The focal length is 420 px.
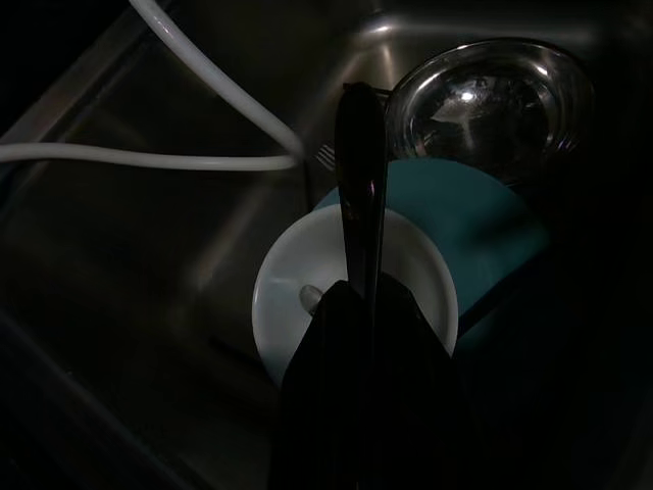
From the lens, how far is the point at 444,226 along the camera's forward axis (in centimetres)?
28.1

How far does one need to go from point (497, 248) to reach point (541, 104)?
0.475ft

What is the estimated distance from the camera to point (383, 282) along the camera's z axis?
0.090m

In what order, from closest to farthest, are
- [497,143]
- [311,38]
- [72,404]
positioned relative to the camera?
[72,404], [497,143], [311,38]

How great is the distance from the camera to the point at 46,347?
0.228 m

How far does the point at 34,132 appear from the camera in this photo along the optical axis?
0.920ft

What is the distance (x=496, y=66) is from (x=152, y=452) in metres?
0.357

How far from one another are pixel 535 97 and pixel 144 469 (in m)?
0.358

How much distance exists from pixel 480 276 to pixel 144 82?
27.0cm

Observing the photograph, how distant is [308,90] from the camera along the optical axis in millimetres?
446

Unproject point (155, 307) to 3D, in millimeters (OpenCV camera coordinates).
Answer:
(-142, 52, 337)

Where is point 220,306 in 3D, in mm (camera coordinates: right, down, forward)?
(-100, 58, 382)

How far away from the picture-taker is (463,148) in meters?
0.347

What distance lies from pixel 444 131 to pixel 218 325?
26.1 centimetres

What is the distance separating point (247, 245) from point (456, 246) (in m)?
0.208

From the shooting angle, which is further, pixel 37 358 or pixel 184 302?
pixel 184 302

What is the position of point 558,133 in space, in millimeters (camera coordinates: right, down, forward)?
(176, -85, 319)

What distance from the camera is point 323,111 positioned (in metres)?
0.452

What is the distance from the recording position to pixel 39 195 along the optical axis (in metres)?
0.283

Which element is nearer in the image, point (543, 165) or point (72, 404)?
point (72, 404)

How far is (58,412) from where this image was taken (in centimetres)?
17.9

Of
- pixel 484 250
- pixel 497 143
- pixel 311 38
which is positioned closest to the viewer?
pixel 484 250

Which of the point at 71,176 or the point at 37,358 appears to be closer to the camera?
the point at 37,358
